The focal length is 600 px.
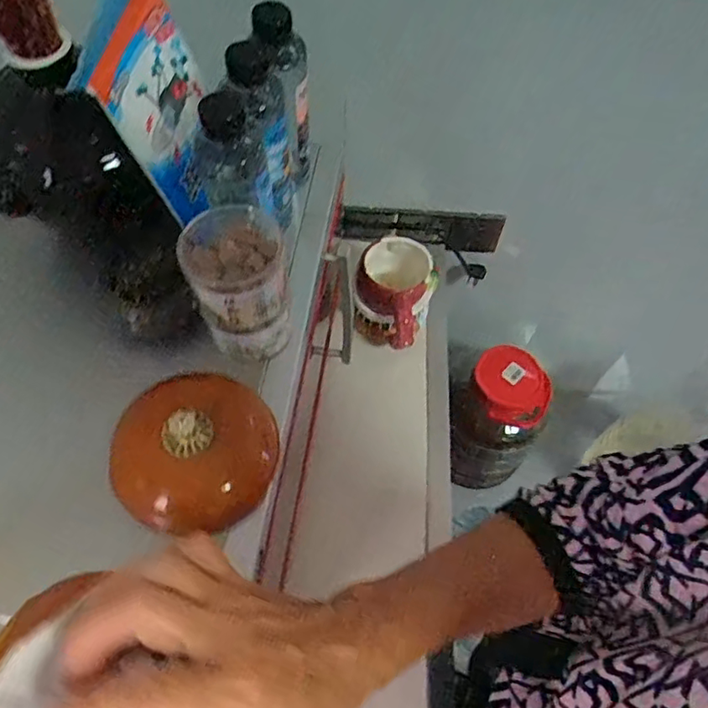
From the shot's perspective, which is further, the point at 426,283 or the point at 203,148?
the point at 426,283

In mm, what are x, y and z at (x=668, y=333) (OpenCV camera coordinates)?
(685, -45, 1311)

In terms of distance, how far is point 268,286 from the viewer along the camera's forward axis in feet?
1.460

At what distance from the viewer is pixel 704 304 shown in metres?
1.245

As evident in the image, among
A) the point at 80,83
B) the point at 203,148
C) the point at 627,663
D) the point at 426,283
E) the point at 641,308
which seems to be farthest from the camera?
the point at 641,308

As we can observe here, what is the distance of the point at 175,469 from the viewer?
436 mm

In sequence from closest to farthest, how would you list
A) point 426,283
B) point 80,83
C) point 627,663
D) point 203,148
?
1. point 627,663
2. point 80,83
3. point 203,148
4. point 426,283

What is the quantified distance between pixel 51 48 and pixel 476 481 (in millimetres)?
1090

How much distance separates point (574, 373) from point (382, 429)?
2.200 feet

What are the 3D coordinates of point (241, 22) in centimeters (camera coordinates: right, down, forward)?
(-9.0, -26.3, 47.8)

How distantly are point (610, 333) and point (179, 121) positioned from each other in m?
1.072

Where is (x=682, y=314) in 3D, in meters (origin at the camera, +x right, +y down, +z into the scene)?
(0.690, -0.082, 1.265)

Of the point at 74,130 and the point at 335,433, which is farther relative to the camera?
the point at 335,433

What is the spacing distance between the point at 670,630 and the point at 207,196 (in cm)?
41.5

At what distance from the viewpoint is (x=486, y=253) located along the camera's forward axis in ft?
3.394

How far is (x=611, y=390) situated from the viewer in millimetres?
1436

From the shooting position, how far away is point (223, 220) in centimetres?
44.9

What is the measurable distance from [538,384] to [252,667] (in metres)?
0.910

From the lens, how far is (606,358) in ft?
4.517

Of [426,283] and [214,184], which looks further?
[426,283]

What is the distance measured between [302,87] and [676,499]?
42.1cm

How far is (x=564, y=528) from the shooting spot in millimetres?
348

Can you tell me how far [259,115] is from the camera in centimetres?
46.8
